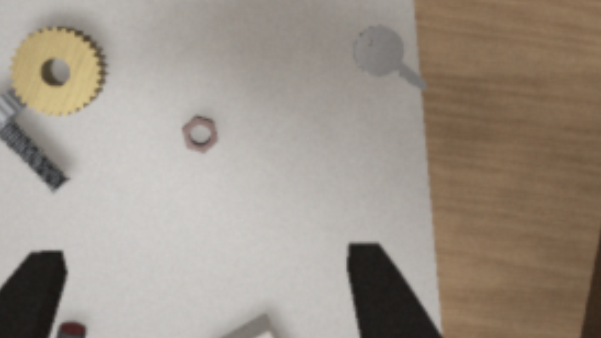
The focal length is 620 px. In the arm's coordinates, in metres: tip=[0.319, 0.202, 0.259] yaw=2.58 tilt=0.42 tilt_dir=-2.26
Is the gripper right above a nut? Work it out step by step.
Nut: at (200, 145)
Where the gripper would land: (206, 137)
Error right in the image ≈ -0.003 m
Error up in the image ≈ -0.003 m
Image right, in the arm's axes = (cos(yaw), sin(yaw)) = (cos(2.58), sin(2.58)) = (-0.846, 0.533)
Image up, in the arm's axes = (-sin(yaw), cos(yaw)) = (-0.533, -0.846)
Move = error right * image right + error up * image up = -0.003 * (-0.846, 0.533) + (-0.003) * (-0.533, -0.846) = (0.004, 0.001) m
Target = tip + move = (0.319, 0.202) + (0.004, 0.001) = (0.323, 0.203) m
Distance to move = sqrt(0.004^2 + 0.001^2) = 0.004 m
Lined up (within 0.02 m)? 0.004 < 0.02, so yes
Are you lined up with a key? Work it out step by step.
Key: at (384, 55)
Where the gripper would land: (206, 137)
Error right in the image ≈ 0.091 m
Error up in the image ≈ 0.039 m
Image right, in the arm's axes = (cos(yaw), sin(yaw)) = (cos(2.58), sin(2.58)) = (-0.846, 0.533)
Image up, in the arm's axes = (-sin(yaw), cos(yaw)) = (-0.533, -0.846)
Move = error right * image right + error up * image up = 0.091 * (-0.846, 0.533) + 0.039 * (-0.533, -0.846) = (-0.098, 0.016) m
Target = tip + move = (0.319, 0.202) + (-0.098, 0.016) = (0.221, 0.218) m
Distance to move = sqrt((-0.098)^2 + 0.016^2) = 0.099 m
Lined up (within 0.02 m)? 0.099 >= 0.02, so no
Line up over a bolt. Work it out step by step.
Bolt: at (9, 132)
Where the gripper would land: (206, 137)
Error right in the image ≈ -0.090 m
Error up in the image ≈ 0.008 m
Image right, in the arm's axes = (cos(yaw), sin(yaw)) = (cos(2.58), sin(2.58)) = (-0.846, 0.533)
Image up, in the arm's axes = (-sin(yaw), cos(yaw)) = (-0.533, -0.846)
Move = error right * image right + error up * image up = -0.090 * (-0.846, 0.533) + 0.008 * (-0.533, -0.846) = (0.072, -0.055) m
Target = tip + move = (0.319, 0.202) + (0.072, -0.055) = (0.391, 0.147) m
Distance to move = sqrt(0.072^2 + (-0.055)^2) = 0.091 m
Lined up already (within 0.02 m)? 0.091 >= 0.02, so no
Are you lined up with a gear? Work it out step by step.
Gear: at (42, 77)
Where the gripper would land: (206, 137)
Error right in the image ≈ -0.073 m
Error up in the image ≈ 0.033 m
Image right, in the arm's axes = (cos(yaw), sin(yaw)) = (cos(2.58), sin(2.58)) = (-0.846, 0.533)
Image up, in the arm's axes = (-sin(yaw), cos(yaw)) = (-0.533, -0.846)
Move = error right * image right + error up * image up = -0.073 * (-0.846, 0.533) + 0.033 * (-0.533, -0.846) = (0.044, -0.067) m
Target = tip + move = (0.319, 0.202) + (0.044, -0.067) = (0.363, 0.135) m
Distance to move = sqrt(0.044^2 + (-0.067)^2) = 0.080 m
Lined up (within 0.02 m)? 0.080 >= 0.02, so no
